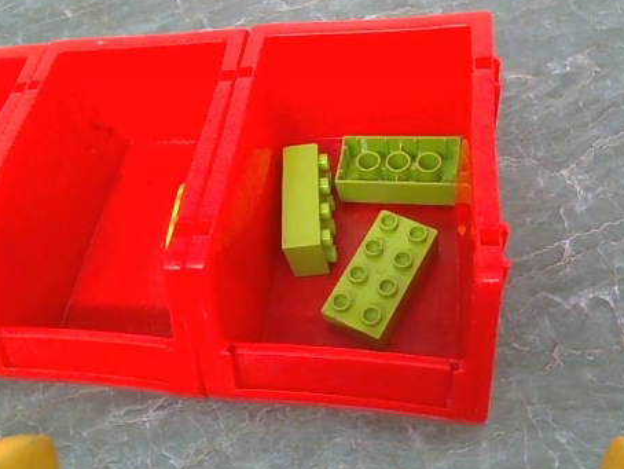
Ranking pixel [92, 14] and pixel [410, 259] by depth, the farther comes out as pixel [92, 14].
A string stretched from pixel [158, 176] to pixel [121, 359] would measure 14.0 cm.
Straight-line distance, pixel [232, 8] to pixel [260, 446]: 32.6 cm.
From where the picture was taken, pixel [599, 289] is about 25.3 cm away.
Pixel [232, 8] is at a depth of 42.4 cm.
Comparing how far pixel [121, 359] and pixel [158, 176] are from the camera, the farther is pixel [158, 176].
